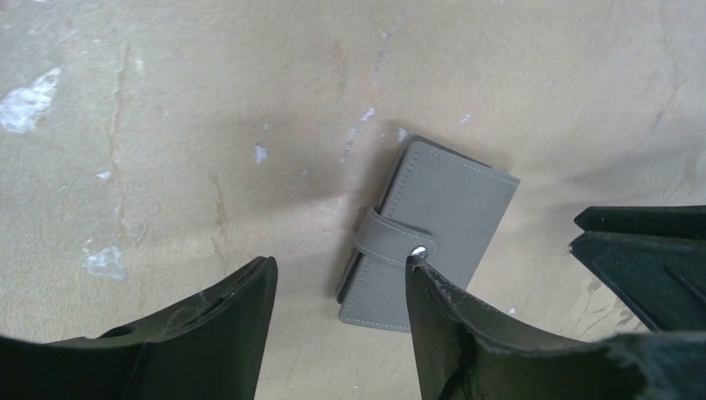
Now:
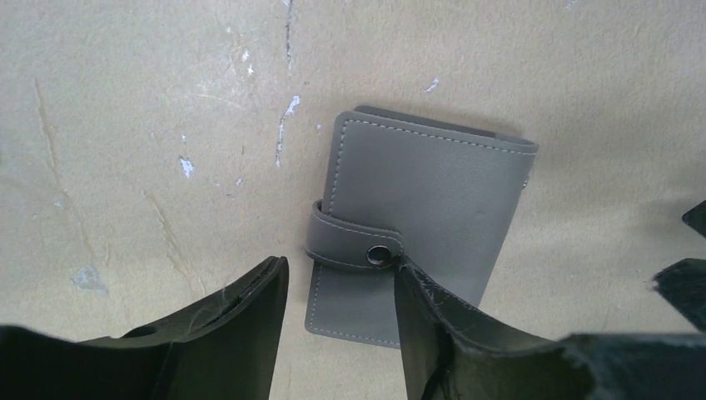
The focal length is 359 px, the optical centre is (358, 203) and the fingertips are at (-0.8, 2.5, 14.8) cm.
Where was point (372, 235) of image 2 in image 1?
[418, 237]
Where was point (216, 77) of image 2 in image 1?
[312, 79]
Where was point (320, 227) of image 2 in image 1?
[376, 226]
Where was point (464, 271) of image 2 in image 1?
[464, 266]
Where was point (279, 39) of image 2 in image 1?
[372, 61]
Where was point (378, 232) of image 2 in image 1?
[422, 235]
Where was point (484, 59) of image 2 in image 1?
[498, 107]
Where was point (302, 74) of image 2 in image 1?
[381, 92]
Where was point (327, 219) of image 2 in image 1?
[384, 221]
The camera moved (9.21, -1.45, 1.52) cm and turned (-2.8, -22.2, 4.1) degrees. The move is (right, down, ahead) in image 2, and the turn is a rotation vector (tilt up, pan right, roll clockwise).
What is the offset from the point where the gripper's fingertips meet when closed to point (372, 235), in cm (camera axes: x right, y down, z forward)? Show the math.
Match in image 1: (418, 237)
Lens distortion: small
Without the rotation = (418, 237) rotated by (2.8, 22.2, -4.1) degrees = (581, 213)
Parallax in x = 581 - 372 = 209 px
Pixels from centre = 581 - 358 = 223 px
Depth = (focal length * move right - pixels from centre * move ahead) / parallax = (359 * 9.21 - 223 * 1.52) / 209 = (3306.39 - 338.96) / 209 = 2967.43 / 209 = 14.2 cm
Right of the camera = (x - centre x) * depth / focal length = (372 - 358) * 14.2 / 359 = 0.6 cm
Down from the camera = (y - centre y) * depth / focal length = (235 - 203) * 14.2 / 359 = 1.3 cm
From the fingertips = (right, down, depth) - fingertips = (0.6, 1.3, 14.2) - (-0.8, 2.5, 14.8) = (1.4, -1.2, -0.6) cm
Between the fingers? maybe
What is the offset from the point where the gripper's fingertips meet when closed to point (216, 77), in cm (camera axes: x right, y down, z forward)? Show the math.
Match in image 1: (312, 79)
Lens distortion: small
Without the rotation = (312, 79) rotated by (2.8, 22.2, -4.1) degrees = (444, 55)
Parallax in x = 444 - 216 = 228 px
Pixels from centre = 444 - 358 = 86 px
Depth = (focal length * move right - pixels from centre * move ahead) / parallax = (359 * 9.21 - 86 * 1.52) / 228 = (3306.39 - 130.72) / 228 = 3175.67 / 228 = 13.9 cm
Right of the camera = (x - centre x) * depth / focal length = (216 - 358) * 13.9 / 359 = -5.5 cm
Down from the camera = (y - centre y) * depth / focal length = (77 - 203) * 13.9 / 359 = -4.9 cm
From the fingertips = (right, down, depth) - fingertips = (-5.5, -4.9, 13.9) - (-0.8, 2.5, 14.8) = (-4.7, -7.4, -0.9) cm
Between the fingers? no
